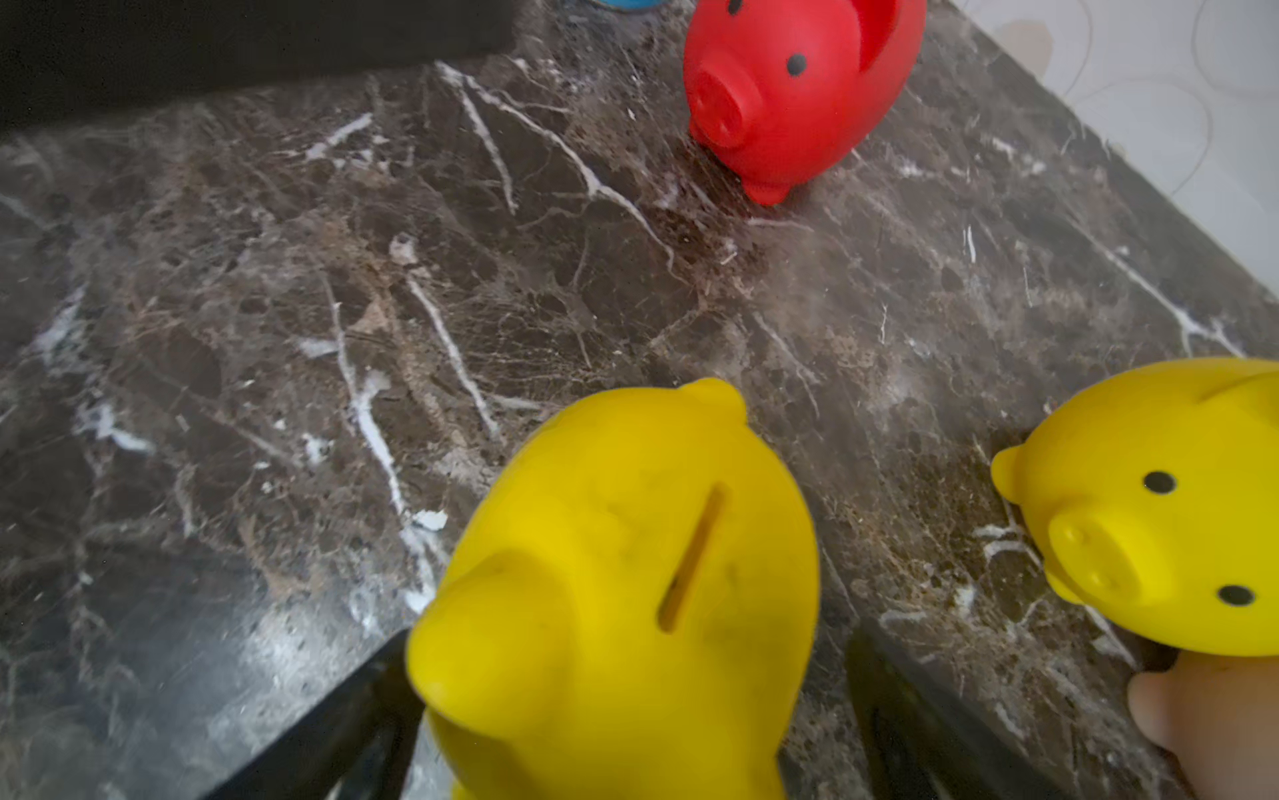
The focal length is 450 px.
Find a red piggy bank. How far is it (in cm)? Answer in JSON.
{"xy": [797, 71], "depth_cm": 18.6}
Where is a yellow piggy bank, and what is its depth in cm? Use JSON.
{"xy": [1143, 476], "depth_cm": 16.0}
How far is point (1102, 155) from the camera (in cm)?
34.3
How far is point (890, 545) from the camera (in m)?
0.210
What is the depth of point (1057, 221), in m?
0.307
